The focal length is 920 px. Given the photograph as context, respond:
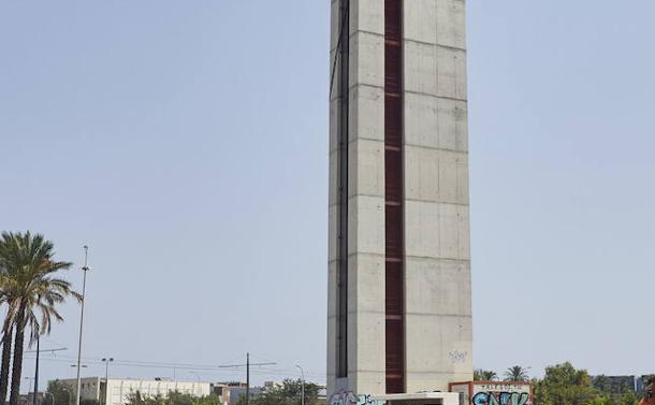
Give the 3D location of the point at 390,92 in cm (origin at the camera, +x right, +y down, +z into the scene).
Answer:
(389, -668, 5599)

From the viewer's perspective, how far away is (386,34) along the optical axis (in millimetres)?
56729

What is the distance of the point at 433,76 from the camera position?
5651cm

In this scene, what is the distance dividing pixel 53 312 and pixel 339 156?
19.0 meters

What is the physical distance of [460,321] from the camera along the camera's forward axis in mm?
54224

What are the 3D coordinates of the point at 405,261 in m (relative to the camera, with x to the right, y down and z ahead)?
(4.62, 3.47, 53.74)

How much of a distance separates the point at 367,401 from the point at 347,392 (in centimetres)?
192

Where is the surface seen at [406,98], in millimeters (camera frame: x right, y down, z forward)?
(4833, -6315, 55530)

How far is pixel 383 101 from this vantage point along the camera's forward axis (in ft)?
180

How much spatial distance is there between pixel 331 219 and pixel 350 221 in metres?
3.25

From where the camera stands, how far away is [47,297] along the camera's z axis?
2131 inches

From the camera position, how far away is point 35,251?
53689mm

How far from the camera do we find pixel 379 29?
5562 centimetres

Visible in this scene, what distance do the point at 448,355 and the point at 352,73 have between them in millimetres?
17670

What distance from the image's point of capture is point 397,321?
53586 millimetres

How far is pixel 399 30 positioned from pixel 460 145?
8.01m

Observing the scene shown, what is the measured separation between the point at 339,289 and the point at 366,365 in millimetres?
5455

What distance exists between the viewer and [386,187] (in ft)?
180
